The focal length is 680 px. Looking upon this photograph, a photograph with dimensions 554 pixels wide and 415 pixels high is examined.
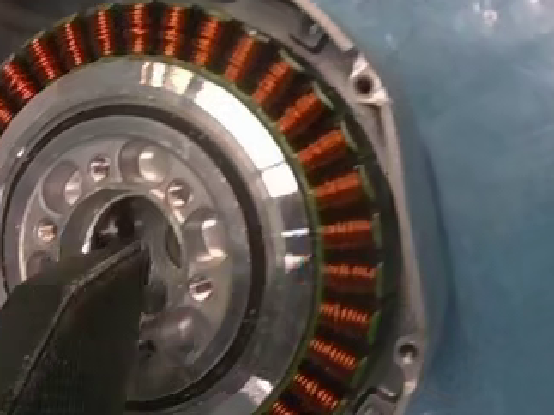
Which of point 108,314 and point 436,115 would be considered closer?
point 108,314

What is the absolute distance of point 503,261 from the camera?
111 mm

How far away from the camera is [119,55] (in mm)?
102

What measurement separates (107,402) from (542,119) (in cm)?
7.8

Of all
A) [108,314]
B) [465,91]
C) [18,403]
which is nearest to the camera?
[18,403]

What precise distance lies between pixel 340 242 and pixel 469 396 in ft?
0.135

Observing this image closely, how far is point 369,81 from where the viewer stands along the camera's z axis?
3.70 inches

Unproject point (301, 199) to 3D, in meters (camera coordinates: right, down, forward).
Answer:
(0.003, -0.001, 0.095)

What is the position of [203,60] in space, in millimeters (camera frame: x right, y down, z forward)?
(-11, -21, 99)

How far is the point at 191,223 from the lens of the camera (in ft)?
0.328

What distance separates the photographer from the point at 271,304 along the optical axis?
0.098m

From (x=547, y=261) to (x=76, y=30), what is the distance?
0.272ft

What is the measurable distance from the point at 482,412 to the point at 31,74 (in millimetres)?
93

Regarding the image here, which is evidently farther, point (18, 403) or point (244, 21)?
point (244, 21)

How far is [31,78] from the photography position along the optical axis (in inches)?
4.25

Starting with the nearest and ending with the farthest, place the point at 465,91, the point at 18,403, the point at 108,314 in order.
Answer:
the point at 18,403 < the point at 108,314 < the point at 465,91

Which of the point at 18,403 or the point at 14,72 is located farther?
the point at 14,72

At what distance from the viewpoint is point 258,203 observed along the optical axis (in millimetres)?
97

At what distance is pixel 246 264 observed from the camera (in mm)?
98

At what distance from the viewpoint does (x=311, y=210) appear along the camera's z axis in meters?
0.095

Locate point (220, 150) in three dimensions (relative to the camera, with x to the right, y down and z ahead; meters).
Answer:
(-0.008, -0.008, 0.098)
